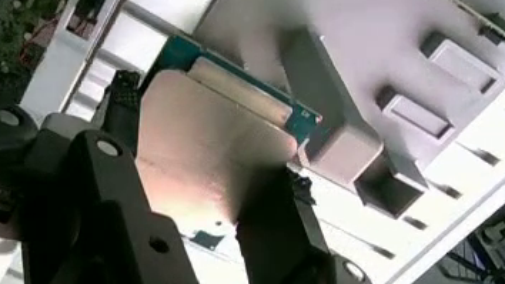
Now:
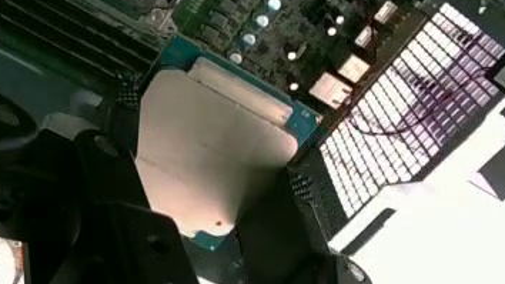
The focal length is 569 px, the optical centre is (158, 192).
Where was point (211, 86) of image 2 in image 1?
moved
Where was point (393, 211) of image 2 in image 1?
hidden
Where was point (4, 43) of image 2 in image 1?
out of view
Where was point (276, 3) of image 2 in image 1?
out of view
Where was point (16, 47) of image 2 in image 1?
out of view
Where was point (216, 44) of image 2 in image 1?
out of view
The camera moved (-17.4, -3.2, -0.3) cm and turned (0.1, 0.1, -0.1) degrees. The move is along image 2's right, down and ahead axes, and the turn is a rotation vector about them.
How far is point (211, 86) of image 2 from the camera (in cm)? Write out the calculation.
Match in image 1: it moved, so can't triangulate
Depth ≈ 13.8 cm
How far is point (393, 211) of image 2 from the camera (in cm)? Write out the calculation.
Match in image 1: hidden, so can't triangulate
Depth ≈ 27.4 cm
